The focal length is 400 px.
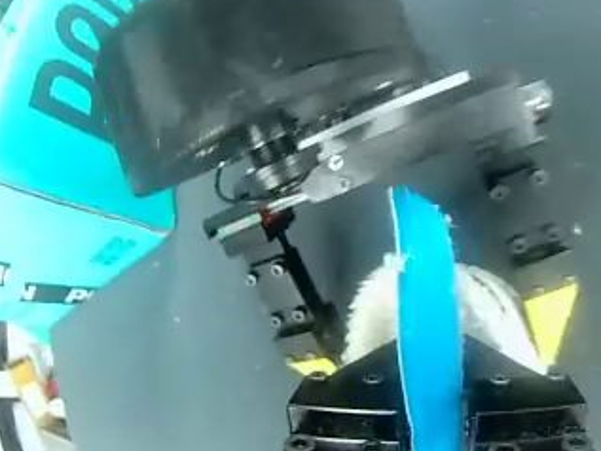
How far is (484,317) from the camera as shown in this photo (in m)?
0.12

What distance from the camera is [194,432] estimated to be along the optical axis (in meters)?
0.25

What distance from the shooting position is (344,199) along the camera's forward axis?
0.691ft

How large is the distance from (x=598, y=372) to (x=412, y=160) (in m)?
0.12

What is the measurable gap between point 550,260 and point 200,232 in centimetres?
21.9

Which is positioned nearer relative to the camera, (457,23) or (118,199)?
(457,23)

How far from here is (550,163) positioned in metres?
0.15

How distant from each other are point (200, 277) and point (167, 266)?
0.04 meters

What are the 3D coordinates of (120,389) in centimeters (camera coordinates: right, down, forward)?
(-17.0, 14.0, 30.9)

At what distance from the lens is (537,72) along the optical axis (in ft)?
0.54

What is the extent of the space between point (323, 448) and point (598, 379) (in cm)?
13.3

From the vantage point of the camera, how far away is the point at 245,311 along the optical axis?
0.778 ft

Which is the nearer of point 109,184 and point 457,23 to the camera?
point 457,23

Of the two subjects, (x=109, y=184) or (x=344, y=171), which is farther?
(x=109, y=184)

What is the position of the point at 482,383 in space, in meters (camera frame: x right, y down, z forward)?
(0.040, 0.039, 0.083)

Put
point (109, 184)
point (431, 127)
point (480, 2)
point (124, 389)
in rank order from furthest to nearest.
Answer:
point (124, 389)
point (109, 184)
point (480, 2)
point (431, 127)

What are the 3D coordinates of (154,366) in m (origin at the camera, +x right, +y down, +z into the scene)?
(-0.119, 0.105, 0.282)

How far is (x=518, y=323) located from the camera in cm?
11.8

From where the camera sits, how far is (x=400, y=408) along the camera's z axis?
0.08 metres

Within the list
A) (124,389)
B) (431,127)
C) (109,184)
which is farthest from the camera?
(124,389)

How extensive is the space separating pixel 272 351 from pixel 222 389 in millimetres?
52

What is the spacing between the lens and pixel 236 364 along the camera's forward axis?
0.24 metres

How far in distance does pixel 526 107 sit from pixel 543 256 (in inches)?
1.99
